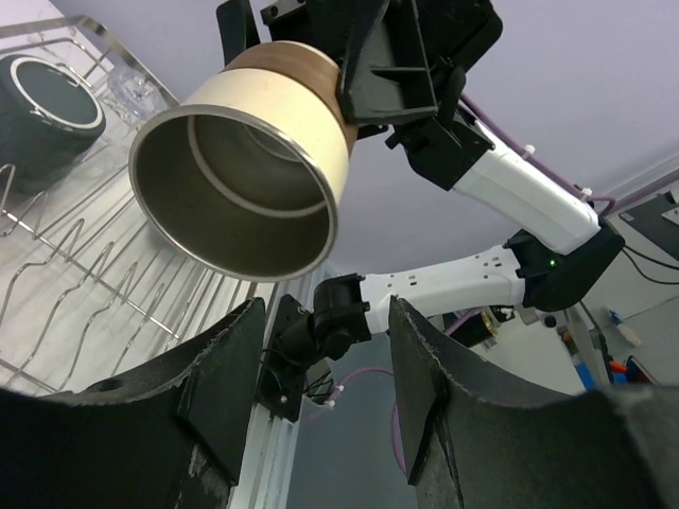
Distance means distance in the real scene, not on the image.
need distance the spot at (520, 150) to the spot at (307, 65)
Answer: roughly 29.1 cm
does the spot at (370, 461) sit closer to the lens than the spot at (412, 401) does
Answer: no
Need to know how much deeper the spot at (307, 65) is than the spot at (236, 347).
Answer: roughly 5.5 cm
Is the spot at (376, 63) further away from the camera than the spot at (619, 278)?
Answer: no
